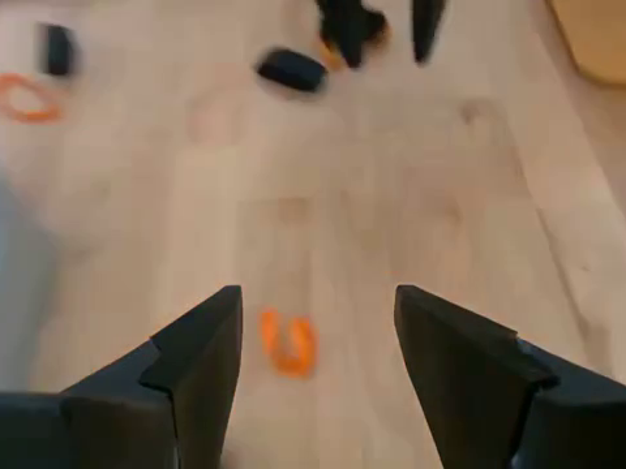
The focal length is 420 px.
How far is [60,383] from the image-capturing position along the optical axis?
0.738 ft

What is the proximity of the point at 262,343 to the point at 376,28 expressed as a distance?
264 mm

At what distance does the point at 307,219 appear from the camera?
271 mm

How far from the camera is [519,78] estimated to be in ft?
1.056

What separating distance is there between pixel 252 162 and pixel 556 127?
0.209 metres

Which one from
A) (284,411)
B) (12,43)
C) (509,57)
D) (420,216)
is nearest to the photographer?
(284,411)

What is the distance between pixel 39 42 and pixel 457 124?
37.3cm

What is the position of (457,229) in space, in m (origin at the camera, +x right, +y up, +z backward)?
(0.087, 0.003, -0.263)

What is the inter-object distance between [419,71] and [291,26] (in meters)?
0.118

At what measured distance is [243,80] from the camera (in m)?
0.335

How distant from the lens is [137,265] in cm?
25.9

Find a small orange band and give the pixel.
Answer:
(288, 341)

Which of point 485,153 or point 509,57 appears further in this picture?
point 509,57

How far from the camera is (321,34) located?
1.171 feet

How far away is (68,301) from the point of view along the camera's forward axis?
24.8 cm

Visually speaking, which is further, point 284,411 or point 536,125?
point 536,125

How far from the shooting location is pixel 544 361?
0.229ft

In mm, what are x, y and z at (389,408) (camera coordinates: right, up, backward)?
(38, -88, -216)
